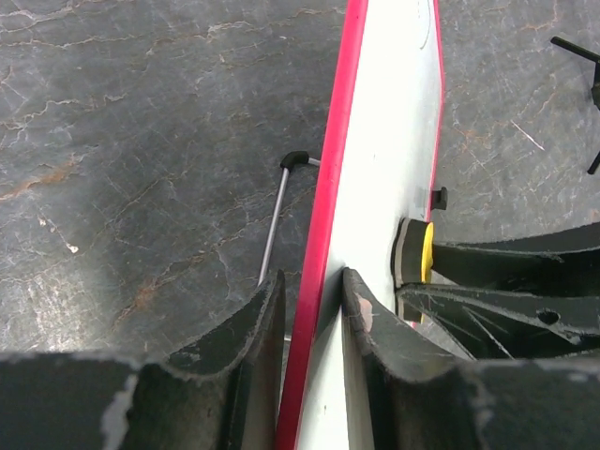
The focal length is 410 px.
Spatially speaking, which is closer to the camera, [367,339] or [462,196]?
[367,339]

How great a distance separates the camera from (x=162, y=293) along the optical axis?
299 millimetres

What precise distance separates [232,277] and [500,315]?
19.4cm

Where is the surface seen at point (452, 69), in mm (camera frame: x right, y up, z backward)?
(164, 167, -428)

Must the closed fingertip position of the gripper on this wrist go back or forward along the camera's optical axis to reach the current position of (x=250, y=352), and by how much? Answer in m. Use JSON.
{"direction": "back", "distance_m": 0.070}

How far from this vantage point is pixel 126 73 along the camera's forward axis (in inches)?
11.47

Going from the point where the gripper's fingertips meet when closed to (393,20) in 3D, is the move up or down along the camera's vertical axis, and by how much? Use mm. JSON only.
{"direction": "up", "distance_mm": 110}

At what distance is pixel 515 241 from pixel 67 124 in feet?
0.976

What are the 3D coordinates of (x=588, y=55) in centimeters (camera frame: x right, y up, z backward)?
(36.5, 21.4, -49.3)

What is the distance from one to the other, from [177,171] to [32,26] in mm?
127

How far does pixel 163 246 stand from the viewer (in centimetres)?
30.0

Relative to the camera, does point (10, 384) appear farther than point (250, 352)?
No

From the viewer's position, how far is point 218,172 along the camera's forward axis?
0.319 meters

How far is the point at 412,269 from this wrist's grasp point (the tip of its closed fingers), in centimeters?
10.2

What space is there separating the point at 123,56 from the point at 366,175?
0.223m

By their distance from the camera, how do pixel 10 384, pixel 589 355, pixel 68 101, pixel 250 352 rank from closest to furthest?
pixel 10 384 < pixel 250 352 < pixel 589 355 < pixel 68 101

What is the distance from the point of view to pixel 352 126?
137 millimetres

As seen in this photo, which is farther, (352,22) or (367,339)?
(352,22)

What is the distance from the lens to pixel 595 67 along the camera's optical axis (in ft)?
1.658

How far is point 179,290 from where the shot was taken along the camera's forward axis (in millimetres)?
304

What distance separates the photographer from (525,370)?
1.28 inches

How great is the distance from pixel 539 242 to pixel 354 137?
0.155m

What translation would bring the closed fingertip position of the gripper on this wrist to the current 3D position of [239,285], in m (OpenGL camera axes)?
(-0.052, -0.029, -0.175)

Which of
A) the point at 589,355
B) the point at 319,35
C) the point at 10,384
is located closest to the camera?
the point at 10,384

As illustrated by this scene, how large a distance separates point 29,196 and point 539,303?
312 millimetres

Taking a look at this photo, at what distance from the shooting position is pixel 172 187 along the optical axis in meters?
0.304

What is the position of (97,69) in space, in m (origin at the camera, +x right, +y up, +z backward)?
(-0.139, 0.107, -0.284)
